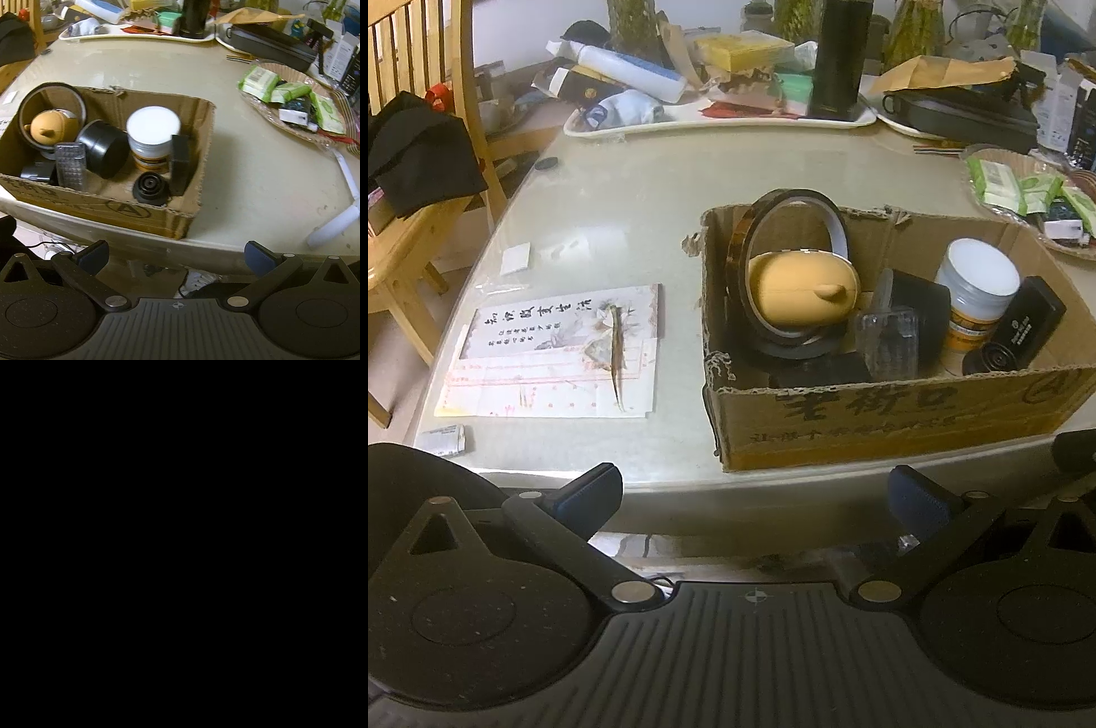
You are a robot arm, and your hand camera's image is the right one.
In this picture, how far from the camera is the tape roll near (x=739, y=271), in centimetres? Around 19.4 cm.
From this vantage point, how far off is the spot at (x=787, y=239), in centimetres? Around 25.4 cm.
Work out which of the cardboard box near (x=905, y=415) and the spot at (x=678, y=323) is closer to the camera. The nearer one is the cardboard box near (x=905, y=415).
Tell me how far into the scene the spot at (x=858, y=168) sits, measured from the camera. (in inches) The depth is 16.5 in.
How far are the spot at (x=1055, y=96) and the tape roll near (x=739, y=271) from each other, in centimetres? Around 70.8 cm, point to point.
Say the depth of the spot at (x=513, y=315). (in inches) I'd estimate 11.4 in.
